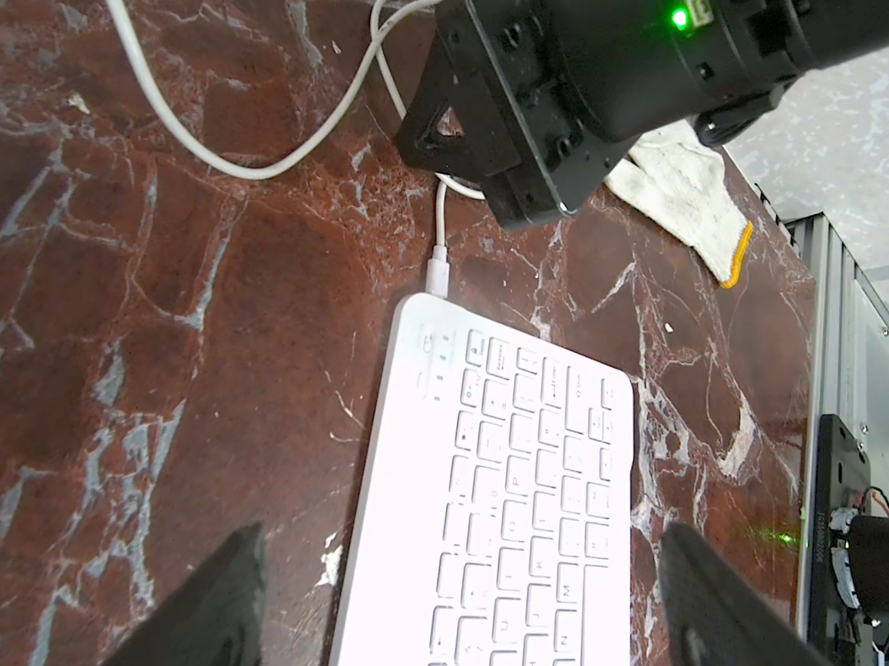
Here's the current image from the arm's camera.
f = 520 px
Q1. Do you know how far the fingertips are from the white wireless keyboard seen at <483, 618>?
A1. 14 cm.

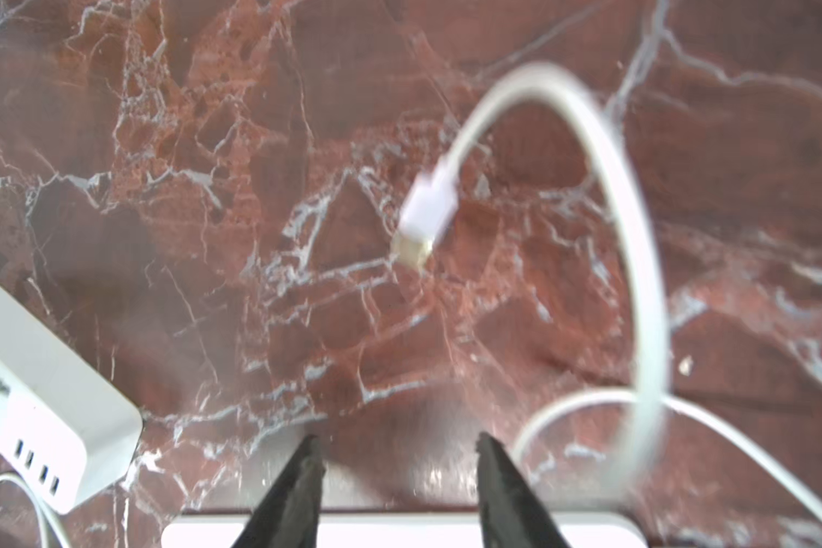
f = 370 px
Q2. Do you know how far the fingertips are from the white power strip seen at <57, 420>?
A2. 21 cm.

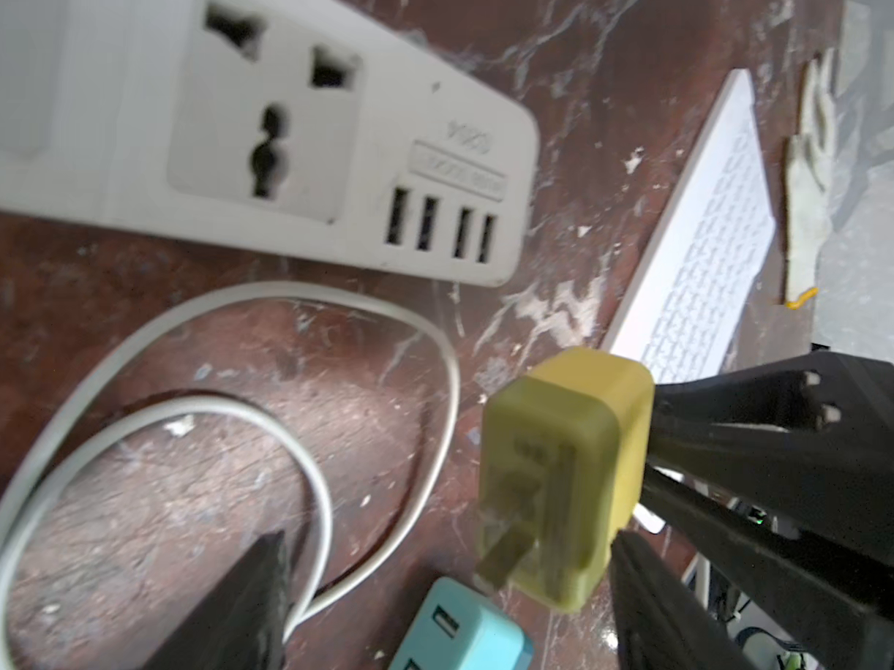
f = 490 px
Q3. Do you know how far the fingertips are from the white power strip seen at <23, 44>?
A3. 10 cm.

